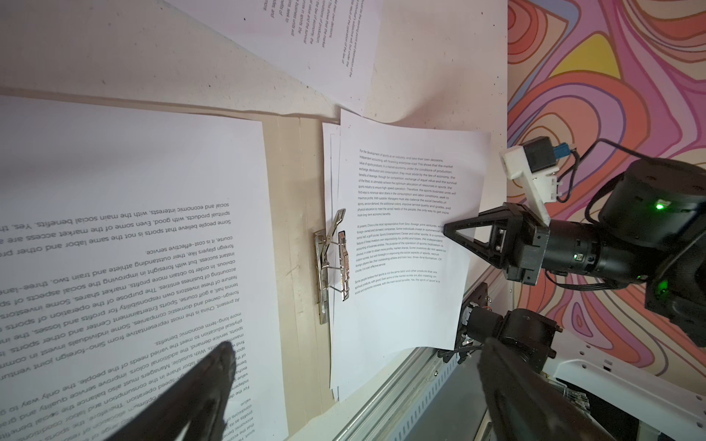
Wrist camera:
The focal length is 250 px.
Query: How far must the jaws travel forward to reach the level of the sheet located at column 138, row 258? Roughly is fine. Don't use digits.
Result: Eighty millimetres
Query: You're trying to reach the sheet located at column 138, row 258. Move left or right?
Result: Left
